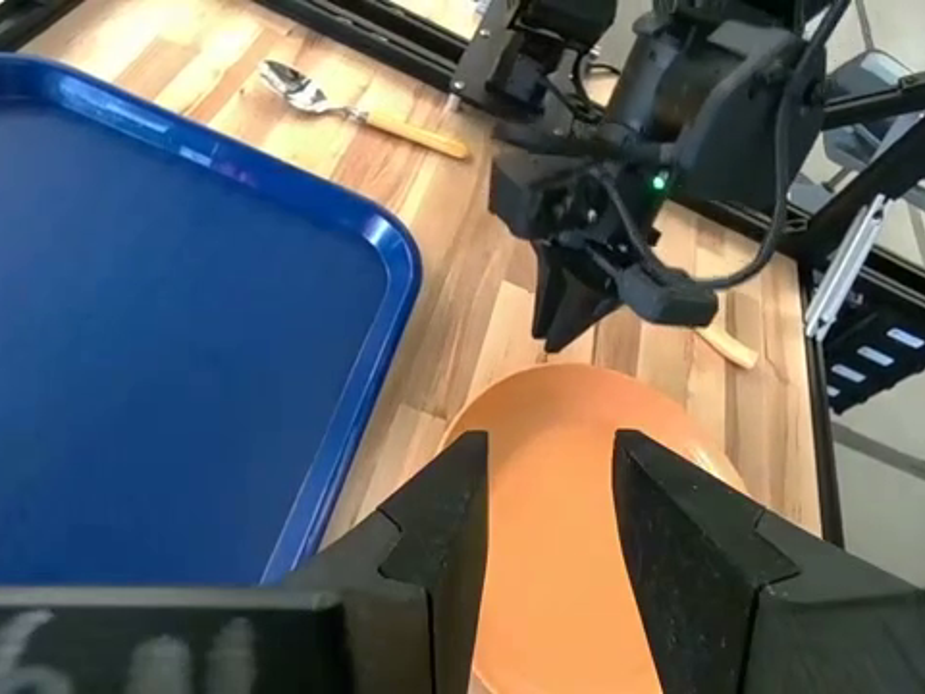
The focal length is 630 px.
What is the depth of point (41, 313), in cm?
37.6
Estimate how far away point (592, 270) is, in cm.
37.8
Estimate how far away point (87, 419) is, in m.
0.35
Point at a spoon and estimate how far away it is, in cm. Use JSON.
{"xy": [286, 78], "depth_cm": 54.5}
